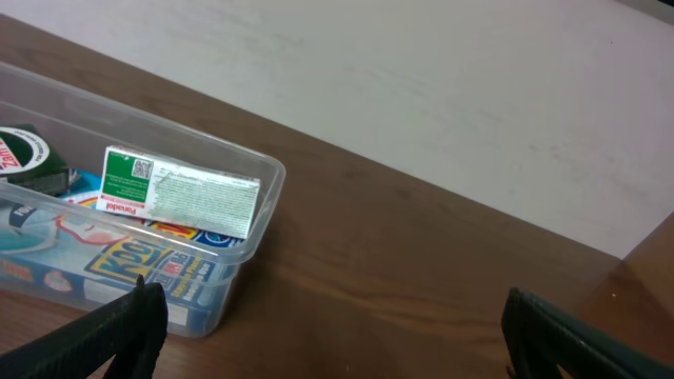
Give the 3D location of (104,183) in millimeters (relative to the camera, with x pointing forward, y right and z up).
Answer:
(260, -176, 3)

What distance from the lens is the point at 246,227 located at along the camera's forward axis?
0.930 ft

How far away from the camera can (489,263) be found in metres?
0.471

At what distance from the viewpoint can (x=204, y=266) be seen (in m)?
0.257

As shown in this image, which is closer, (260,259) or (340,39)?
(260,259)

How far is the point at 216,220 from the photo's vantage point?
10.93 inches

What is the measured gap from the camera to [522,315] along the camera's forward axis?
0.086 m

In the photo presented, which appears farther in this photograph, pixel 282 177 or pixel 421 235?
pixel 421 235

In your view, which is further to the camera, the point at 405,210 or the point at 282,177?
the point at 405,210

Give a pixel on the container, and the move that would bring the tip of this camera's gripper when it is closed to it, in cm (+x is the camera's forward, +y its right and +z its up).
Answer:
[266, 181], offset (19.1, -5.6, 4.0)

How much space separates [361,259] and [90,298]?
0.249m

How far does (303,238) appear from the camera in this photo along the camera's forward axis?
1.237 ft

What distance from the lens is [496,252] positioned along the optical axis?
50.7cm

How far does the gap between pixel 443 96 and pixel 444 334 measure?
372 mm

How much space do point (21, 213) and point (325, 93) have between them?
17.03 inches

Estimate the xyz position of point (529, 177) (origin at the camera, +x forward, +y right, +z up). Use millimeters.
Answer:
(602, 346, 19)

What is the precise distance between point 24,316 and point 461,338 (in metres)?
0.353

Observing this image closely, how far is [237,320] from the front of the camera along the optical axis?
0.880ft
